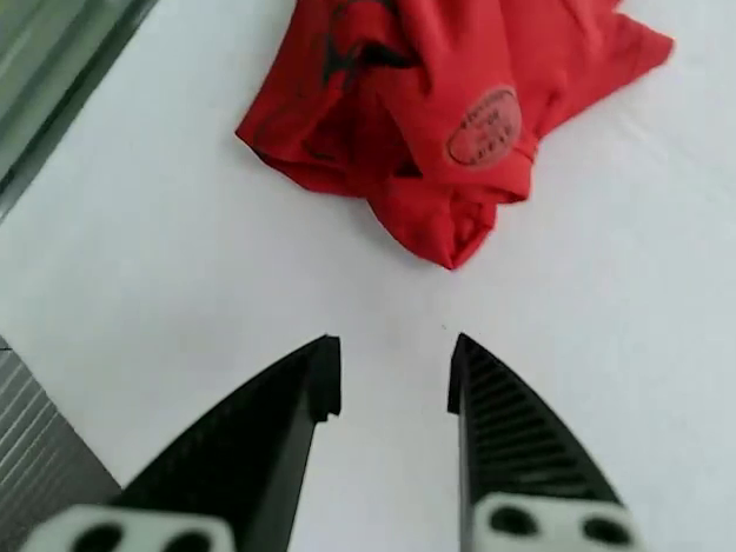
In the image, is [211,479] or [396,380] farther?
[396,380]

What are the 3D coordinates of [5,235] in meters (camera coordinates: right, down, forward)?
(-0.217, -0.024, 0.318)

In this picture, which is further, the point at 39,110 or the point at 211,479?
the point at 39,110

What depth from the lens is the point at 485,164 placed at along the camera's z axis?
0.189 meters

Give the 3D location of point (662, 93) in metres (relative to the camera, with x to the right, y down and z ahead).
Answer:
(0.128, -0.080, 0.233)

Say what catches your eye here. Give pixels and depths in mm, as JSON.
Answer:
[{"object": "white table", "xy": [166, 253], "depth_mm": 289}, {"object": "crumpled red shirt", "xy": [436, 102], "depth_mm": 175}]

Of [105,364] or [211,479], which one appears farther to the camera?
[105,364]

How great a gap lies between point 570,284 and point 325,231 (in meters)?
0.118

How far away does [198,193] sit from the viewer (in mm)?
288

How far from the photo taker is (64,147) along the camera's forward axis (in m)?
0.315

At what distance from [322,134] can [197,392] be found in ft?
0.476

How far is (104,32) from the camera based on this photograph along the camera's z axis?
318 mm

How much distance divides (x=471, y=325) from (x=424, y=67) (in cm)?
11.8

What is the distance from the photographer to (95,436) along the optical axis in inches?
11.30

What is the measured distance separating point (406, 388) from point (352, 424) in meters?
0.031

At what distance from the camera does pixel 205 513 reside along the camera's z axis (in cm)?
7.8

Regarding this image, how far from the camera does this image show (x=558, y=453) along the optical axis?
0.299 feet

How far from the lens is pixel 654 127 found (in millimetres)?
233
